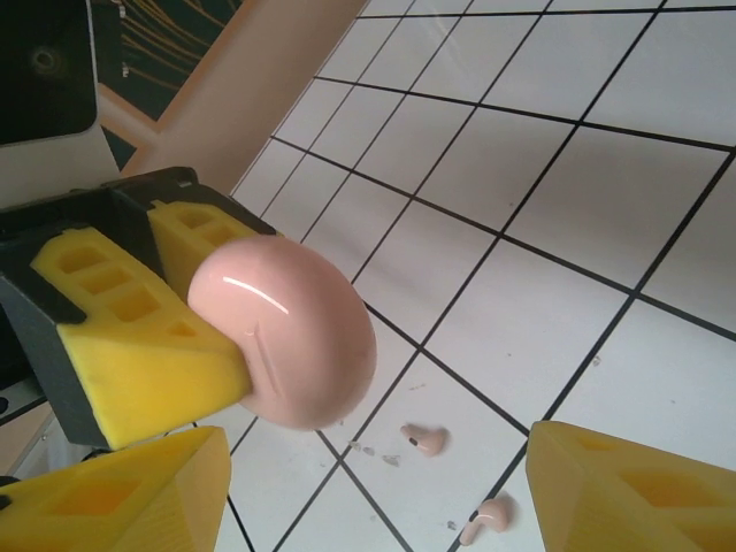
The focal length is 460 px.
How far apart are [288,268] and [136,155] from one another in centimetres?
60.4

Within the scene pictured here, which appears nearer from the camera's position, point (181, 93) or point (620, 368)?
point (620, 368)

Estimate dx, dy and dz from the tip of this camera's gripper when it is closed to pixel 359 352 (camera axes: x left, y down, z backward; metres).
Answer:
(0.004, -0.019, -0.007)

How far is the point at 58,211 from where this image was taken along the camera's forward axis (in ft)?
0.433

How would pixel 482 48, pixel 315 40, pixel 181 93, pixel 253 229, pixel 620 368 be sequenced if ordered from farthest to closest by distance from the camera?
pixel 315 40, pixel 181 93, pixel 482 48, pixel 620 368, pixel 253 229

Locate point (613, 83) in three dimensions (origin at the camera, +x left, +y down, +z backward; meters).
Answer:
(-0.177, -0.142, -0.324)

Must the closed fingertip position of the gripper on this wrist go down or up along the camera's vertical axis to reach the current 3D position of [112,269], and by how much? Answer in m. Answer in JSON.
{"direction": "up", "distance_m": 0.037}

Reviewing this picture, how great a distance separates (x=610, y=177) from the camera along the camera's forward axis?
29.6 centimetres

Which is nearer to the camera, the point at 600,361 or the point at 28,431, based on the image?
the point at 600,361

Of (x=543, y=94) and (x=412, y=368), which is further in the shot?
(x=543, y=94)

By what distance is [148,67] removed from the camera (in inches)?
22.31

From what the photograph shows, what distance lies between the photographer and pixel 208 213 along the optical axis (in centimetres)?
14.3

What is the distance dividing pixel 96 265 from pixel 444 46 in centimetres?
45.1

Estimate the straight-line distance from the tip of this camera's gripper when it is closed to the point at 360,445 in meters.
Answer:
0.246

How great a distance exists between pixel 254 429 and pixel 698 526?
1.253 ft

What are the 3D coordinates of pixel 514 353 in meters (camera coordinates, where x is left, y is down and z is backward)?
(-0.092, 0.046, -0.285)

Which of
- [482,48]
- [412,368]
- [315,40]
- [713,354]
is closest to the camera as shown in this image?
[713,354]

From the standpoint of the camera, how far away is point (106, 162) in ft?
0.490

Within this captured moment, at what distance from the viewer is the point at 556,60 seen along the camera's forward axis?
1.203ft

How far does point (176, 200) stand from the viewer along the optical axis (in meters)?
0.144

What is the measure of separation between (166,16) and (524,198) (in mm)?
504

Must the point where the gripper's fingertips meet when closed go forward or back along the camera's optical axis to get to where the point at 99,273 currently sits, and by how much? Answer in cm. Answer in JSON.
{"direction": "forward", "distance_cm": 1.8}

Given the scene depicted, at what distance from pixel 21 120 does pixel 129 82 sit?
1.736ft

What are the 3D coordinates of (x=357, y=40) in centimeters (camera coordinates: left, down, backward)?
(1.4, -31.3, -59.0)

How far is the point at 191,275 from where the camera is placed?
0.134m

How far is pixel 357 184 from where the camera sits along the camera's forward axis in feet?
1.500

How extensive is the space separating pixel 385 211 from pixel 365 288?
0.077 meters
